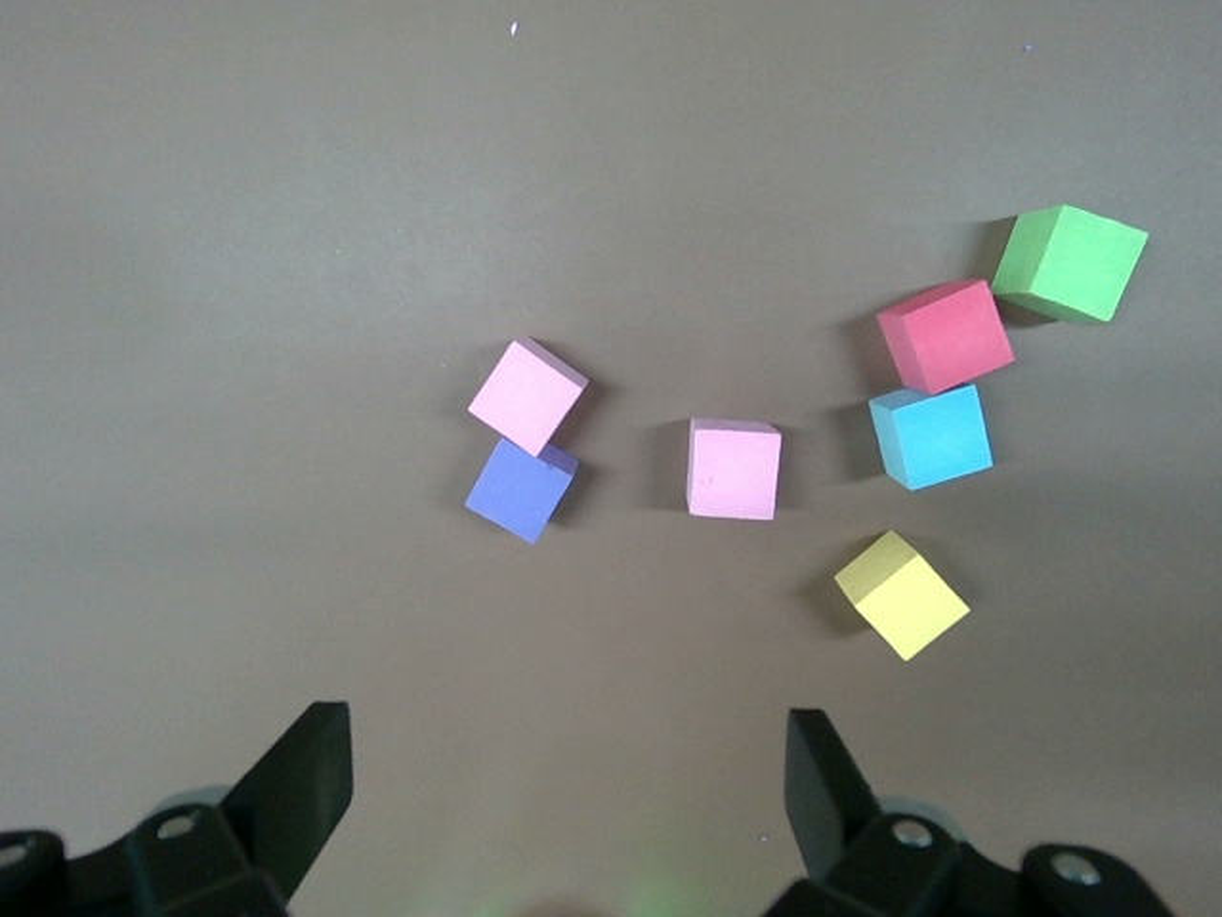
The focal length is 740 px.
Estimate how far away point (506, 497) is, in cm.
53.9
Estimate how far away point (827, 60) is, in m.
0.520
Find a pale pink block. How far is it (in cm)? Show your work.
Pixel: (736, 453)
Endpoints: (689, 466), (777, 472)
Size in pixels = √((777 - 689)² + (472 - 466)²) = 88 px
Real size ≈ 6.2 cm
Depth = focal length · real size / size in pixels = 740 · 6.2 / 88 = 52.1 cm
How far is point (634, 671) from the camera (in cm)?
62.7
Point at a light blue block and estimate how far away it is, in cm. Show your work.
Pixel: (930, 434)
Endpoints: (922, 393), (944, 480)
Size in pixels = √((944 - 922)² + (480 - 393)²) = 90 px
Real size ≈ 6.4 cm
Depth = focal length · real size / size in pixels = 740 · 6.4 / 90 = 52.6 cm
